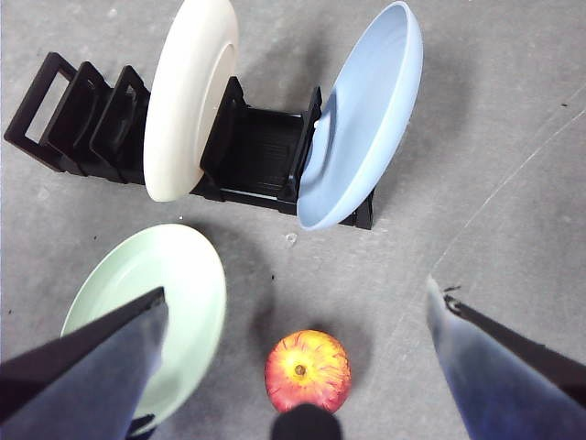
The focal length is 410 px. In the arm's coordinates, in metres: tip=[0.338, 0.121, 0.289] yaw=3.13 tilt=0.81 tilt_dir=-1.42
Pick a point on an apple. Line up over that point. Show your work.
Apple: pixel (308, 371)
Going straight down, the gripper lands at: (341, 362)
Offset right in the picture ~ -0.026 m
Offset up in the picture ~ -0.007 m
Picture right, in the arm's axes = (cos(yaw), sin(yaw)) = (cos(3.13), sin(3.13)) = (-1.000, 0.012)
Picture up, in the arm's axes = (-sin(yaw), cos(yaw)) = (-0.012, -1.000)
Move = offset right * picture right + offset up * picture up = -0.026 * (-1.000, 0.012) + (-0.007) * (-0.012, -1.000) = (0.026, 0.007) m
Goal = tip + move = (0.338, 0.121) + (0.026, 0.007) = (0.364, 0.128) m
Distance to move = sqrt(0.026**2 + 0.007**2) = 0.027 m
Lined up before the move (within 0.02 m)? 0.027 >= 0.02, so no
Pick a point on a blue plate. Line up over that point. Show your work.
Blue plate: pixel (362, 118)
Going straight down, the gripper lands at: (341, 362)
Offset right in the picture ~ 0.027 m
Offset up in the picture ~ 0.208 m
Picture right, in the arm's axes = (cos(yaw), sin(yaw)) = (cos(3.13), sin(3.13)) = (-1.000, 0.012)
Picture up, in the arm's axes = (-sin(yaw), cos(yaw)) = (-0.012, -1.000)
Move = offset right * picture right + offset up * picture up = 0.027 * (-1.000, 0.012) + 0.208 * (-0.012, -1.000) = (-0.029, -0.208) m
Goal = tip + move = (0.338, 0.121) + (-0.029, -0.208) = (0.309, -0.087) m
Distance to move = sqrt((-0.029)**2 + (-0.208)**2) = 0.210 m
Lined up before the move (within 0.02 m)? 0.210 >= 0.02, so no
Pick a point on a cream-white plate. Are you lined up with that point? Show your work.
Cream-white plate: pixel (188, 96)
Going straight down, the gripper lands at: (341, 362)
Offset right in the picture ~ -0.099 m
Offset up in the picture ~ 0.172 m
Picture right, in the arm's axes = (cos(yaw), sin(yaw)) = (cos(3.13), sin(3.13)) = (-1.000, 0.012)
Picture up, in the arm's axes = (-sin(yaw), cos(yaw)) = (-0.012, -1.000)
Move = offset right * picture right + offset up * picture up = -0.099 * (-1.000, 0.012) + 0.172 * (-0.012, -1.000) = (0.097, -0.173) m
Goal = tip + move = (0.338, 0.121) + (0.097, -0.173) = (0.435, -0.052) m
Distance to move = sqrt(0.097**2 + (-0.173)**2) = 0.198 m
Lined up (within 0.02 m)? 0.198 >= 0.02, so no
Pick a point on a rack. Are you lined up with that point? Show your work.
Rack: pixel (261, 159)
Going straight down, the gripper lands at: (341, 362)
Offset right in the picture ~ -0.086 m
Offset up in the picture ~ 0.219 m
Picture right, in the arm's axes = (cos(yaw), sin(yaw)) = (cos(3.13), sin(3.13)) = (-1.000, 0.012)
Picture up, in the arm's axes = (-sin(yaw), cos(yaw)) = (-0.012, -1.000)
Move = offset right * picture right + offset up * picture up = -0.086 * (-1.000, 0.012) + 0.219 * (-0.012, -1.000) = (0.083, -0.220) m
Goal = tip + move = (0.338, 0.121) + (0.083, -0.220) = (0.421, -0.099) m
Distance to move = sqrt(0.083**2 + (-0.220)**2) = 0.235 m
Lined up (within 0.02 m)? 0.235 >= 0.02, so no
